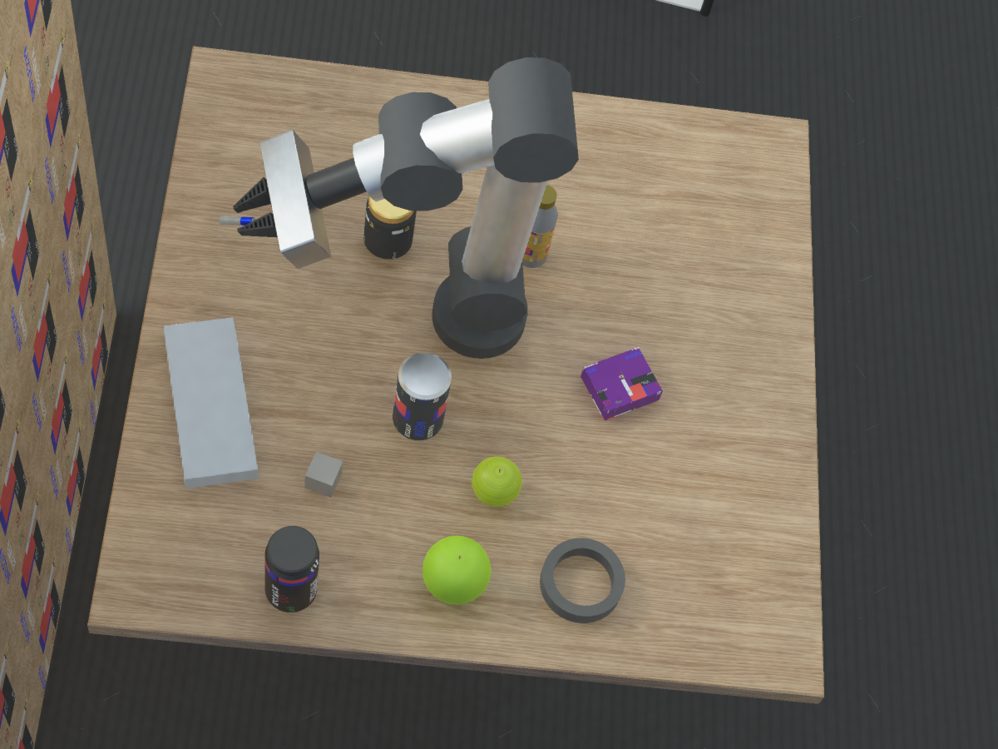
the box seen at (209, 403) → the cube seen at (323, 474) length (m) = 0.2
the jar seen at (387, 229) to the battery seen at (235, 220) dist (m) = 0.3
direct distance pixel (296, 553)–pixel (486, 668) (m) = 0.3
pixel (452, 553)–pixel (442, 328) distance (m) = 0.3
